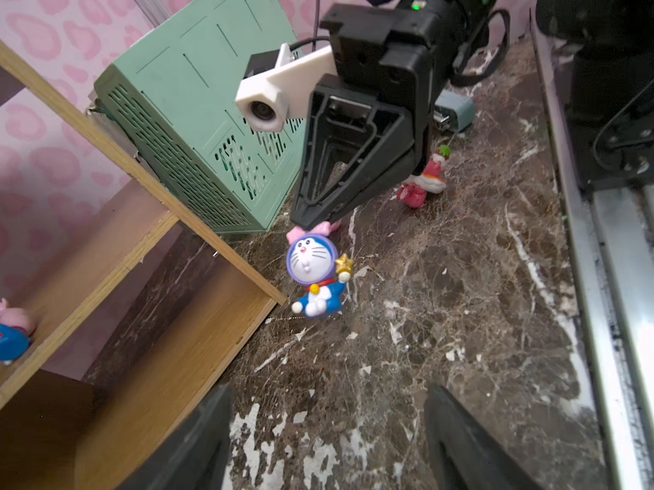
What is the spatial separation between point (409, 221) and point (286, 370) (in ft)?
0.70

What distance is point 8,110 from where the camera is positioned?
0.48 metres

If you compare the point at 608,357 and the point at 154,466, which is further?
the point at 608,357

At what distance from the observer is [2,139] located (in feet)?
1.54

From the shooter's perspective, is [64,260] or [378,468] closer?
[378,468]

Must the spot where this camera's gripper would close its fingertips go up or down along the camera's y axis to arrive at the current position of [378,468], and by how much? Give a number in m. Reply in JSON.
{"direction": "down", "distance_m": 0.107}

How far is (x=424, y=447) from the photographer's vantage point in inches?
7.88

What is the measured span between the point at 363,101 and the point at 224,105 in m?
0.32

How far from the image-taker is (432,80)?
139 mm

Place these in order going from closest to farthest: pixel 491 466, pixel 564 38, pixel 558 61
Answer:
1. pixel 491 466
2. pixel 564 38
3. pixel 558 61

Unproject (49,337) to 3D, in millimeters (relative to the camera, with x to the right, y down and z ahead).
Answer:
(-216, 67, 214)

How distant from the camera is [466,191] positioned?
1.030ft

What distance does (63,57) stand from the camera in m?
0.54

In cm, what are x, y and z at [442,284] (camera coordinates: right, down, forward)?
(11.1, 3.6, 26.4)

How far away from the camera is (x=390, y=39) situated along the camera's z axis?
134mm

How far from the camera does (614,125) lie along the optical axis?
0.26 metres

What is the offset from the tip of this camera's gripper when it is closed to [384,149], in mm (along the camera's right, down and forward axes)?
(31, -98, 52)

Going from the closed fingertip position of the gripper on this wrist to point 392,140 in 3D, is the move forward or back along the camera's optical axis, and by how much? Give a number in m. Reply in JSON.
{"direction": "forward", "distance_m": 0.052}

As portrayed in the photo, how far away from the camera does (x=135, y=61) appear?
30.9 cm

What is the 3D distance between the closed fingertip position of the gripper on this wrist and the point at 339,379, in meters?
0.18

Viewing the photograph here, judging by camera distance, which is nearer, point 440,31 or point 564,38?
point 440,31

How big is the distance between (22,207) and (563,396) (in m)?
0.78

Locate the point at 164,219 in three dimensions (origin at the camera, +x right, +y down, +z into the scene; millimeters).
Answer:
(-144, -21, 242)

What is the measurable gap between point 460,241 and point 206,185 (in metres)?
0.36

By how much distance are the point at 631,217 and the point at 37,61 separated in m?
0.89

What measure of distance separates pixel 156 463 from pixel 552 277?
274 millimetres

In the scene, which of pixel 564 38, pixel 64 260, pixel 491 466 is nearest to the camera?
pixel 491 466
